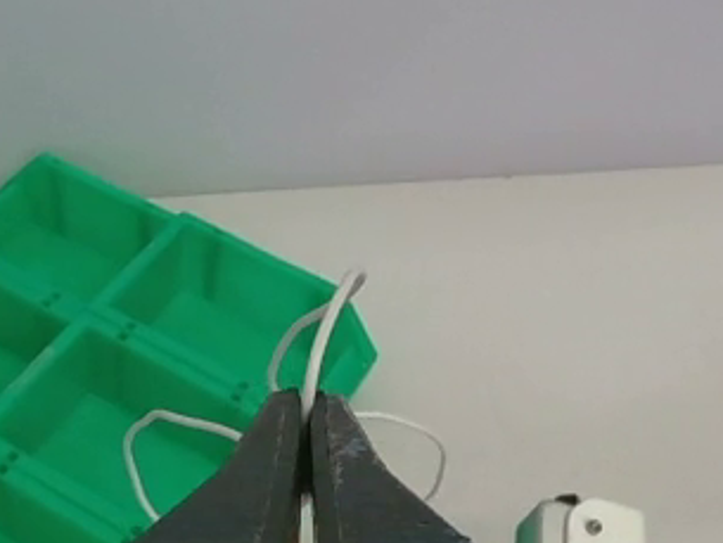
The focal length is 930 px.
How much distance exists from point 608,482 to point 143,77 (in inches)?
18.62

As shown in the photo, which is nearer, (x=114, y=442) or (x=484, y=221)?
(x=114, y=442)

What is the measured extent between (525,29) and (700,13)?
0.542ft

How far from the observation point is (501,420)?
712mm

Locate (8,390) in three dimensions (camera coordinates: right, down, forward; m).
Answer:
(-0.221, 0.074, 0.570)

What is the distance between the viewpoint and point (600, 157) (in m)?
0.936

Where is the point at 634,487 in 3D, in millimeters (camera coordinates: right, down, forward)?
(200, 159, 688)

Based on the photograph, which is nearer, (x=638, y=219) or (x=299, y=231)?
(x=299, y=231)

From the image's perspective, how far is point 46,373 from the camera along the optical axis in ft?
1.937

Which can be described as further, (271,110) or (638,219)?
(638,219)

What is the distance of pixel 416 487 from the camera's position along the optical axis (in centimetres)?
66.1

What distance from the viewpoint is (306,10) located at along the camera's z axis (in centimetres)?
73.2

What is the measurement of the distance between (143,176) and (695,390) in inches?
19.54

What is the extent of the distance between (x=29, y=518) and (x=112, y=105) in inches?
13.75

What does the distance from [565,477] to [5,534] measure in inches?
15.43

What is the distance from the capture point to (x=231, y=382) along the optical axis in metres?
0.604

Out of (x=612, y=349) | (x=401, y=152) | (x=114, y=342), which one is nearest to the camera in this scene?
(x=114, y=342)

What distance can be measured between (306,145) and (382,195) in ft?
0.299

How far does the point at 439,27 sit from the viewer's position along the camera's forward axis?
0.775 metres

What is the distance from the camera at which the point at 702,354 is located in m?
0.792

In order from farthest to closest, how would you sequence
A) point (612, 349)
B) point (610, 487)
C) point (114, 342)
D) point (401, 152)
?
point (401, 152)
point (612, 349)
point (610, 487)
point (114, 342)

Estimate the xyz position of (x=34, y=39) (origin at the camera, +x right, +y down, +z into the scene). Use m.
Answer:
(-0.245, -0.173, 0.688)

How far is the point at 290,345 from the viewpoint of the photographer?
0.720 metres
